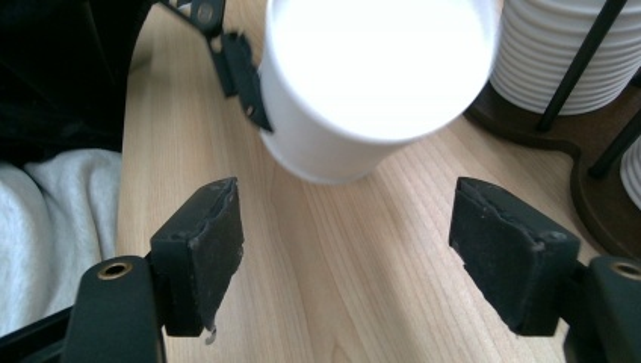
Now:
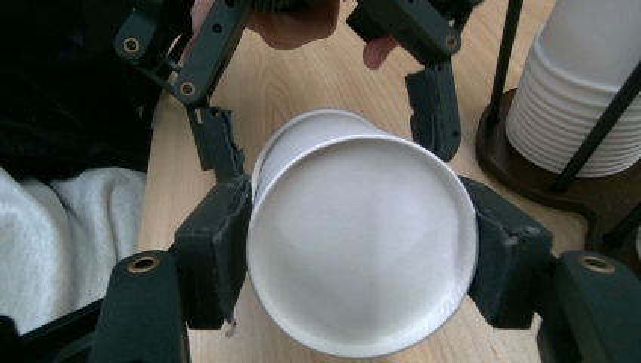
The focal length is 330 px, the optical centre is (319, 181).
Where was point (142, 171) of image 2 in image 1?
[121, 152]
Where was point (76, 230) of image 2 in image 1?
[56, 215]
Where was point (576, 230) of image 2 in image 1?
[562, 168]
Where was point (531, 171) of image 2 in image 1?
[515, 113]
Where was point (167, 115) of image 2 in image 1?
[140, 92]
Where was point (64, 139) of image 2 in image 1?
[32, 122]
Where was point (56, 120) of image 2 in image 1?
[21, 101]
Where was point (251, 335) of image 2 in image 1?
[243, 298]
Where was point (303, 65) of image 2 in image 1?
hidden
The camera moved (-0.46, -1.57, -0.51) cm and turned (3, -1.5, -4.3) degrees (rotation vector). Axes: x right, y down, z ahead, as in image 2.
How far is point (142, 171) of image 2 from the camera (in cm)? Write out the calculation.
Same point in image 1: (121, 152)
Lens distortion: small
With the camera's turn undone = (121, 152) rotated by (-3, 1.5, 4.3) degrees = (135, 155)
Parallax in y = 155 - 171 = -16 px
Pixels from centre = 155 - 181 = -26 px
Depth = (focal length × move down - pixels from centre × move ahead) / parallax = (330 × (-1.57) - (-26) × (-0.51)) / (-16) = (-518.1 - 13.26) / (-16) = -531.36 / (-16) = 33.2 cm
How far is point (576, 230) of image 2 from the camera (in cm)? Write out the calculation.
Same point in image 1: (562, 168)
Lens distortion: small
With the camera's turn undone = (562, 168) rotated by (-3, 1.5, 4.3) degrees = (575, 204)
Parallax in y = 204 - 230 = -26 px
Pixels from centre = 204 - 181 = 23 px
Depth = (focal length × move down - pixels from centre × move ahead) / parallax = (330 × (-1.57) - 23 × (-0.51)) / (-26) = (-518.1 - (-11.73)) / (-26) = -506.37 / (-26) = 19.5 cm
